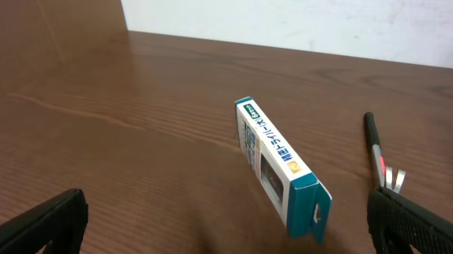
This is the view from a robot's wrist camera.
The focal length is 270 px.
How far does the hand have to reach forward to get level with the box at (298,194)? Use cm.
8.6
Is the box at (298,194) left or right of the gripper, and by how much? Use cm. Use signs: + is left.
-5.0
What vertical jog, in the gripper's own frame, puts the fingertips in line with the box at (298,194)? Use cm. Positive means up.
-8.0
